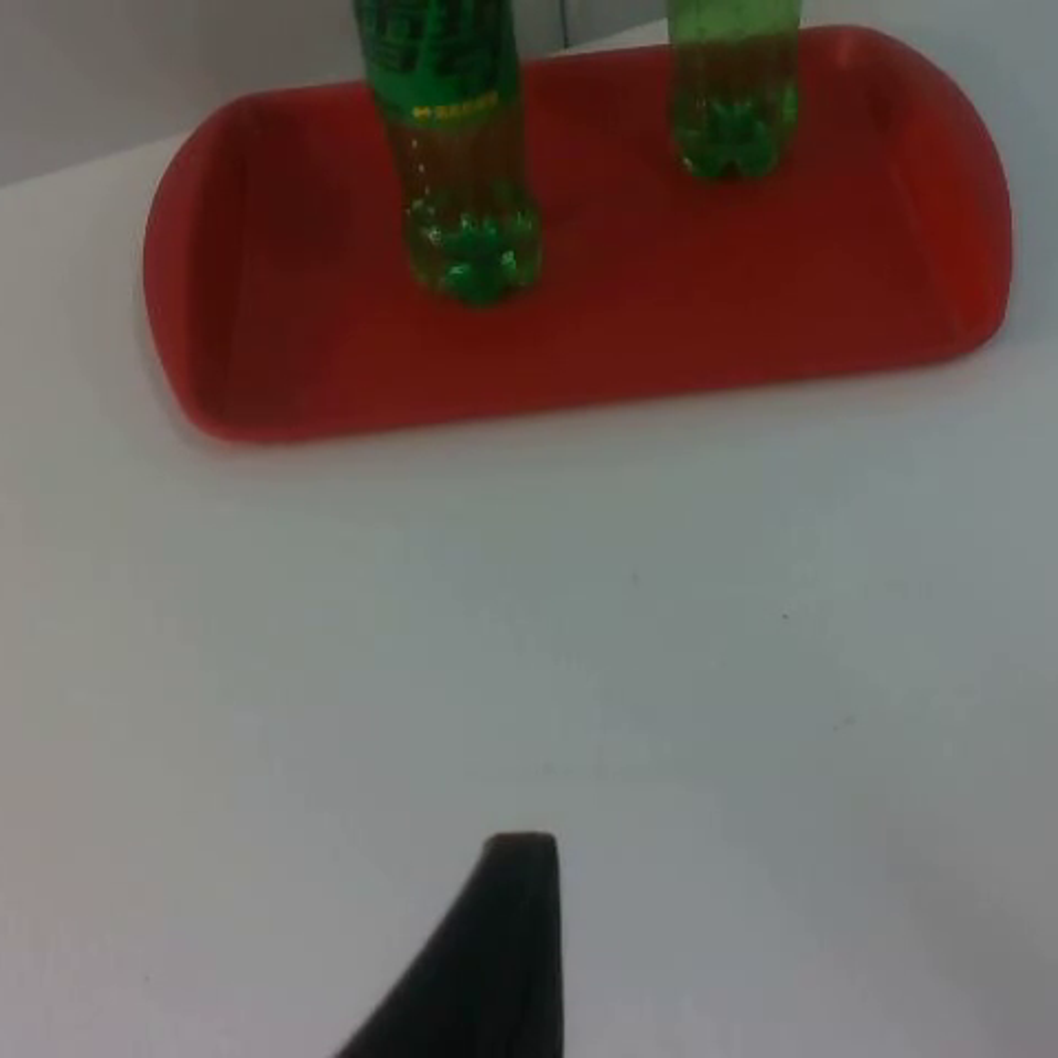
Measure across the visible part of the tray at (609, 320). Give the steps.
True size ~ 38.4 cm
Edges: (144, 283), (1007, 180)
Apparent size = sqrt((1007 - 144)**2 + (283 - 180)**2) = 869 px
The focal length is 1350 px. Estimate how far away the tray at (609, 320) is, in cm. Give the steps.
Depth = focal length * true size / apparent size = 1350 * 38.4 / 869 = 59.7 cm
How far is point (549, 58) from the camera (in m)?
0.720
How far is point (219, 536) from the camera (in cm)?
53.8
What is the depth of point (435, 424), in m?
0.568
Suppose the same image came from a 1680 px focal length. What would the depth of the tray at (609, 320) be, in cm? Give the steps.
Depth = focal length * true size / apparent size = 1680 * 38.4 / 869 = 74.2 cm
